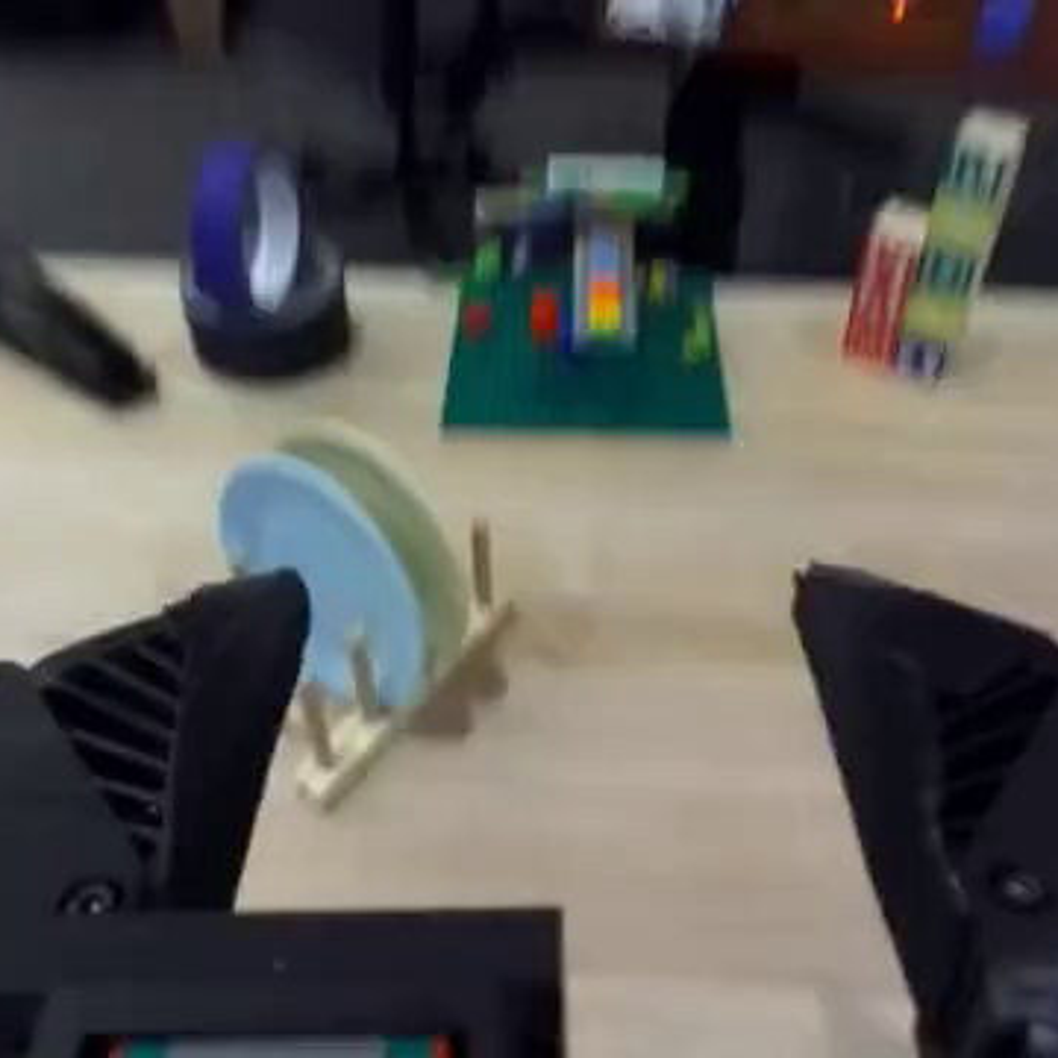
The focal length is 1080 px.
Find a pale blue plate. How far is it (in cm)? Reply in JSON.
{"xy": [292, 524], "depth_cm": 41.5}
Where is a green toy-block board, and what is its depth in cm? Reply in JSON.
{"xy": [521, 386], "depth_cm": 61.8}
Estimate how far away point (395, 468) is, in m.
0.40
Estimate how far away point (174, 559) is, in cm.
52.5
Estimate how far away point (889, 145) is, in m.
2.51
